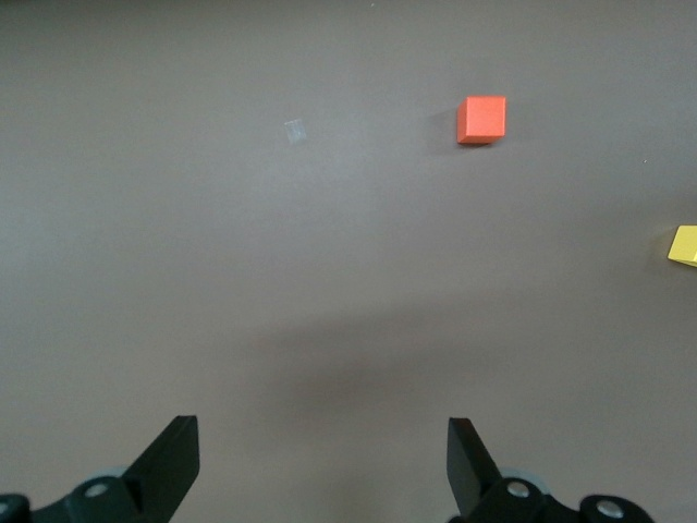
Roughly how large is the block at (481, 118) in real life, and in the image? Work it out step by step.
Actual span ≈ 5.8 cm
Opposite edges: (481, 96), (481, 143)
Span in pixels = 143 - 96 = 47 px
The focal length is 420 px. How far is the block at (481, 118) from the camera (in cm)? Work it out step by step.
Depth = focal length · actual span / span in pixels = 420 · 5.8 / 47 = 51.8 cm
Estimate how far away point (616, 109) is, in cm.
56.9
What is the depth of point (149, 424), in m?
0.619
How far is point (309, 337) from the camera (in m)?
0.604
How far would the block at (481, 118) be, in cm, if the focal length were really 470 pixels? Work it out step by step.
Depth = focal length · actual span / span in pixels = 470 · 5.8 / 47 = 58.0 cm
